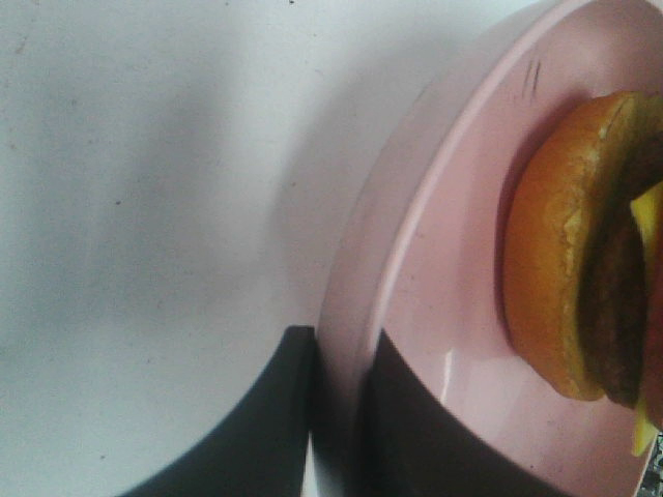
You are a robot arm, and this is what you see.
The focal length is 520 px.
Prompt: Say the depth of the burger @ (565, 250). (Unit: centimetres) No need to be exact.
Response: Estimated at 14 cm.

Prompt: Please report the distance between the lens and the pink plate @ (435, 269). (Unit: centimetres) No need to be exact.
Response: Somewhere near 14 cm.

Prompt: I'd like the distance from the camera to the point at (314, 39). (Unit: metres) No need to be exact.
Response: Maybe 0.17 m.

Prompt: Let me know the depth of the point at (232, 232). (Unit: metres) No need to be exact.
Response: Its depth is about 0.16 m.

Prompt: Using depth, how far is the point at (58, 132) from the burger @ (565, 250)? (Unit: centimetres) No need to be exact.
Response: I get 13 cm.

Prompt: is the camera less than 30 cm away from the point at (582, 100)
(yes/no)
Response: yes

